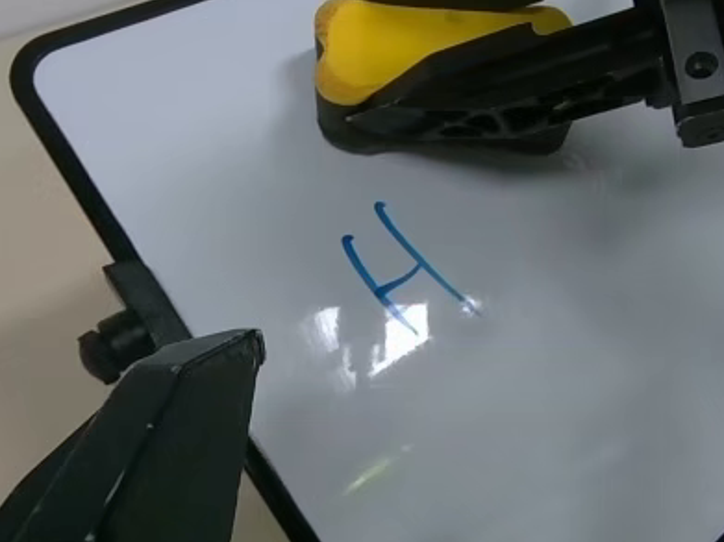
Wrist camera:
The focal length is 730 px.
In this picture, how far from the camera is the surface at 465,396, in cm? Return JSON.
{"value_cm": 17.7}

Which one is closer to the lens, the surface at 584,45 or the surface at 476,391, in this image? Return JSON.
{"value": "surface at 584,45"}

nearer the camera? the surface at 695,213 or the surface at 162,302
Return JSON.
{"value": "surface at 162,302"}

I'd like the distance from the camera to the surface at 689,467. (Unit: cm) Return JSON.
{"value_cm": 18.1}

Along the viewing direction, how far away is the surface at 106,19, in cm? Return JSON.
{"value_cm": 19.1}

